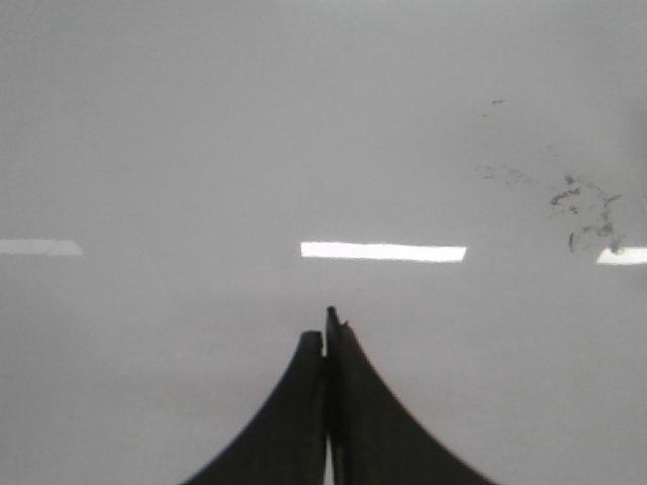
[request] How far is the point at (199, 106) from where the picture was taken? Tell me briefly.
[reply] The camera is 0.402 m from the point at (199, 106).
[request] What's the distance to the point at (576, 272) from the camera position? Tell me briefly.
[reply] Roughly 0.371 m.
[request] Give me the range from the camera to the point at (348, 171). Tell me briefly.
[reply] It's roughly 0.391 m from the lens.
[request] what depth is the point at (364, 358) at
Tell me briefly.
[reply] Around 0.096 m.
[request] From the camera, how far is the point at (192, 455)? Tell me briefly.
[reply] 0.373 m, roughly.
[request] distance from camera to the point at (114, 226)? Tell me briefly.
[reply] It's about 0.395 m away.
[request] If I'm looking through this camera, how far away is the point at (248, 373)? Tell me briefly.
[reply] It's roughly 0.375 m from the lens.
